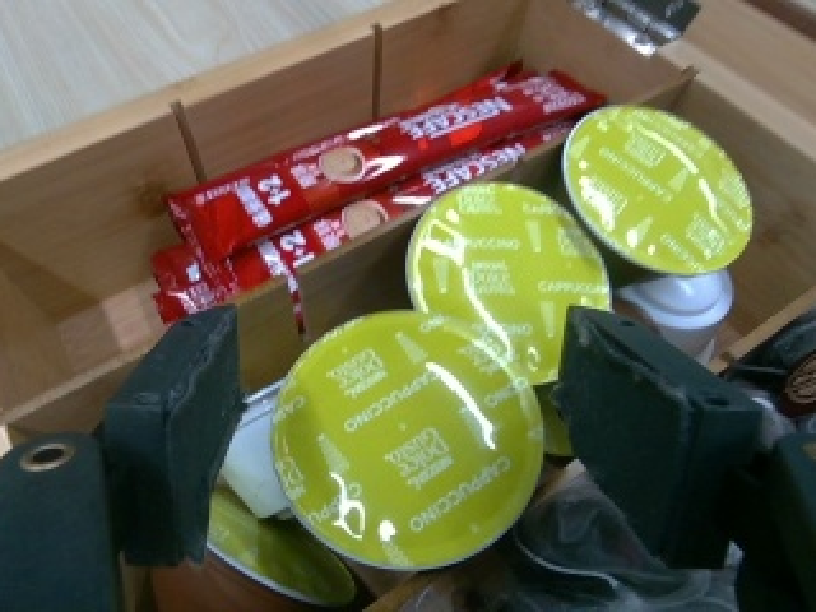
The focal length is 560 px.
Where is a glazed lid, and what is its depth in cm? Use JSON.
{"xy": [409, 427], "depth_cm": 10.6}
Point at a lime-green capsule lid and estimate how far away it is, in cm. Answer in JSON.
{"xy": [503, 263], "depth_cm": 13.5}
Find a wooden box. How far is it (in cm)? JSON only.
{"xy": [31, 233], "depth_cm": 16.6}
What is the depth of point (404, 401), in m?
0.109
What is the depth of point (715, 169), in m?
0.150
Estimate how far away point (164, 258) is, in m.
0.185
